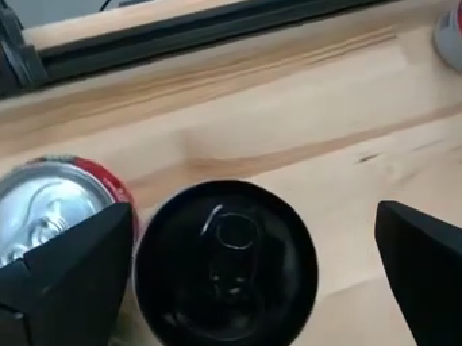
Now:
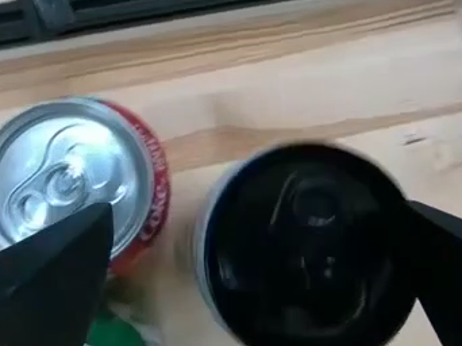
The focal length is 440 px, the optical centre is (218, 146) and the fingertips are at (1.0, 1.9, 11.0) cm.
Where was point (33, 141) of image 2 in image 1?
[17, 200]
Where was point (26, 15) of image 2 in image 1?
[2, 74]
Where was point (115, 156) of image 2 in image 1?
[87, 208]
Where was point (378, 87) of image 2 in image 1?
[331, 111]
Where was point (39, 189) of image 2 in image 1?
[24, 243]
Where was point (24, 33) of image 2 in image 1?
[3, 89]
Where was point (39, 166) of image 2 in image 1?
[24, 222]
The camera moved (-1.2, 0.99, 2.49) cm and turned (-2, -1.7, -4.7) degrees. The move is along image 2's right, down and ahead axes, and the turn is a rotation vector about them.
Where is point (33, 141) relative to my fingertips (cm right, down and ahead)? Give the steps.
Match in image 1: (17, 200)
Lens distortion: small
Corrected for the turn = (17, 200) rotated by (2, 1.7, 4.7) degrees = (30, 168)
Parallax in y = 168 − 141 = 27 px
Pixels from centre = 168 − 146 = 22 px
Depth = (focal length × move down − pixels from centre × move ahead) / parallax = (440 × 0.99 − 22 × 2.49) / 27 = (435.6 − 54.78) / 27 = 380.82 / 27 = 14.1 cm
Right of the camera = (x − centre x) × depth / focal length = (33 − 218) × 14.1 / 440 = -5.9 cm
Down from the camera = (y − centre y) × depth / focal length = (141 − 146) × 14.1 / 440 = -0.2 cm
Offset = (right, down, depth) − fingertips = (-5.9, -0.2, 14.1) − (1.0, 1.9, 11.0) = (-6.9, -2.1, 3.1) cm
Is that point where the fingertips would close? no
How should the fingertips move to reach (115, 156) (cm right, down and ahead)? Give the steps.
Match in image 1: (87, 208)
Lens distortion: small
Corrected for the turn = (87, 208) rotated by (2, 1.7, 4.7) degrees = (98, 182)
Parallax in y = 182 − 156 = 26 px
Pixels from centre = 182 − 146 = 36 px
Depth = (focal length × move down − pixels from centre × move ahead) / parallax = (440 × 0.99 − 36 × 2.49) / 26 = (435.6 − 89.64) / 26 = 345.96 / 26 = 13.3 cm
Right of the camera = (x − centre x) × depth / focal length = (115 − 218) × 13.3 / 440 = -3.1 cm
Down from the camera = (y − centre y) × depth / focal length = (156 − 146) × 13.3 / 440 = 0.3 cm
Offset = (right, down, depth) − fingertips = (-3.1, 0.3, 13.3) − (1.0, 1.9, 11.0) = (-4.1, -1.6, 2.3) cm
Is that point where the fingertips would close? no
